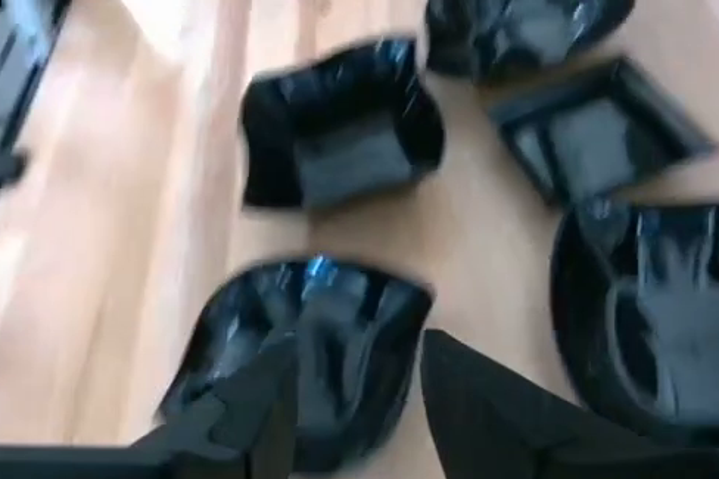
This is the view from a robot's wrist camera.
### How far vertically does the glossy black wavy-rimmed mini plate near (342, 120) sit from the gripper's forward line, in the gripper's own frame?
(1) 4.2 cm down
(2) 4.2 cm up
2

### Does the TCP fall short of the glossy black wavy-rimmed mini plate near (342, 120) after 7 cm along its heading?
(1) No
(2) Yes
2

